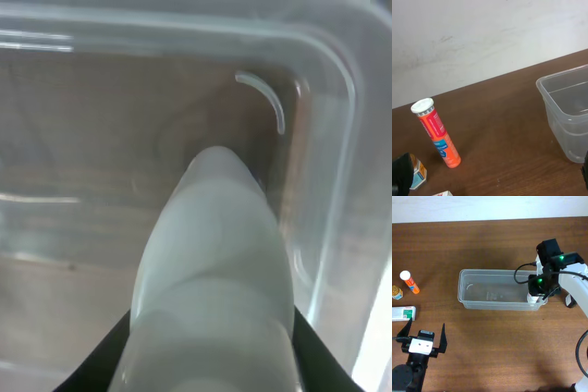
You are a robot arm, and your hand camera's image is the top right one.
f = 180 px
In the robot's wrist image, does the tool tip move up or down to aim at the small round yellow jar seen at 418,170?
Answer:
down
Is the small round yellow jar seen at 418,170 further left than the gripper is? Write 1 for yes and 0 for no.
Answer:
1
How far ahead, along the approach direction, is the small round yellow jar seen at 418,170 from the gripper fingers, in metres?
Answer:
0.140
fingers to the white cap seen at 422,105 how far
(in metres)
Answer:
0.202
